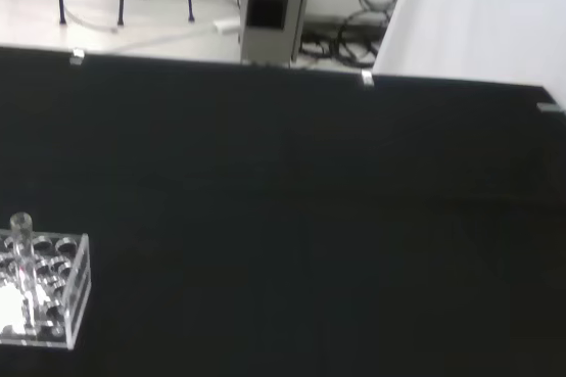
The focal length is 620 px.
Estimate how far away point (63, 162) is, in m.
0.83
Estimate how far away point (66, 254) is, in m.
0.66
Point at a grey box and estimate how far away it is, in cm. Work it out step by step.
Position in the image: (271, 8)
Edges: (241, 7), (304, 10)
Apparent span = √((304 - 241)² + (10 - 7)²) = 63 px
Physical span ≈ 21.7 cm
Distance from the camera = focal length × physical span / apparent span = 620 × 21.7 / 63 = 213.6 cm
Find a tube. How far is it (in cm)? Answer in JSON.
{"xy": [21, 248], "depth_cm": 54.3}
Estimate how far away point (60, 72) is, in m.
1.01
